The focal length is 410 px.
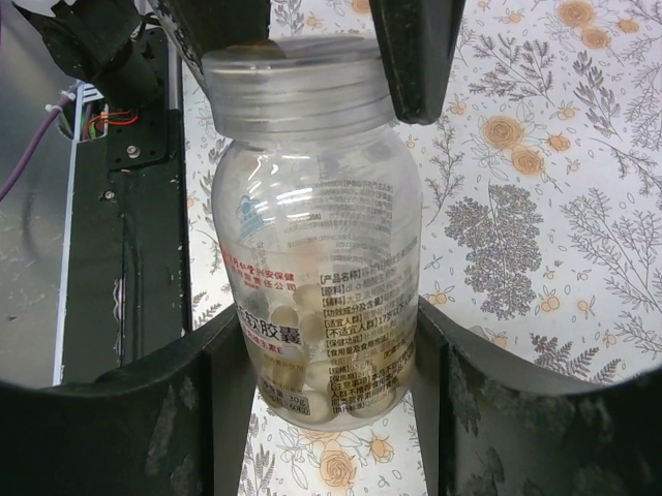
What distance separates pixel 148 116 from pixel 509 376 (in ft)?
1.612

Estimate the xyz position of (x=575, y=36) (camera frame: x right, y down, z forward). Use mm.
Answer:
(266, -239, 443)

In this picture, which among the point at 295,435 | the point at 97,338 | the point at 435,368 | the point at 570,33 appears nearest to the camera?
the point at 435,368

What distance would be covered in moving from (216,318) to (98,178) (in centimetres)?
41.3

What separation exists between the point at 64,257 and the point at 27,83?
26.4cm

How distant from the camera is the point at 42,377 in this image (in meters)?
0.378

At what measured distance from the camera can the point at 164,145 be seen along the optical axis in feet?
1.458

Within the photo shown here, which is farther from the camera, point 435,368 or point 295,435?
point 295,435

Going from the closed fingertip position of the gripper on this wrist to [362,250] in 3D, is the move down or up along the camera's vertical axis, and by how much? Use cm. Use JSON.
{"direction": "up", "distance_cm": 2.0}

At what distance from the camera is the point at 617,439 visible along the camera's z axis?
1.63 inches

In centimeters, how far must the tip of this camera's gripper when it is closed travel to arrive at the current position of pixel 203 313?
26.8

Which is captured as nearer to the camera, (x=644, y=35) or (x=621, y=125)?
(x=621, y=125)

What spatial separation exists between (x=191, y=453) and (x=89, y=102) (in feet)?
1.781

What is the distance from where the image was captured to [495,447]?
0.064 metres

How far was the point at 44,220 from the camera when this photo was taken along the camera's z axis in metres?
0.438

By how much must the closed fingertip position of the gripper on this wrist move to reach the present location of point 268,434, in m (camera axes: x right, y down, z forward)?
(-0.055, 0.135, 0.193)

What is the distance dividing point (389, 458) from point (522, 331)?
0.155 meters

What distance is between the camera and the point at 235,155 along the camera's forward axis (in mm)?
85

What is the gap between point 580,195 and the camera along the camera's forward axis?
38.1 cm

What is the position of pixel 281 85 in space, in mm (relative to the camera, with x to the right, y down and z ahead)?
(-9, -29, 69)

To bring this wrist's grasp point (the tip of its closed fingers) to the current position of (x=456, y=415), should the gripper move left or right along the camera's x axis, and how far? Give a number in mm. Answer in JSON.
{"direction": "right", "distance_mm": 27}

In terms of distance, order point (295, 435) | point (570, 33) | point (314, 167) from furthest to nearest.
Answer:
point (570, 33)
point (295, 435)
point (314, 167)

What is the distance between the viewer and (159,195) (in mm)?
430

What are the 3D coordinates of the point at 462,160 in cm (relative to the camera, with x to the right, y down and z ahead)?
(12.9, -9.3, 40.7)

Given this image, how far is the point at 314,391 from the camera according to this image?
0.331ft

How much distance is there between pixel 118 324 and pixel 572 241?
0.433 meters

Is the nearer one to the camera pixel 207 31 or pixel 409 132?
pixel 207 31
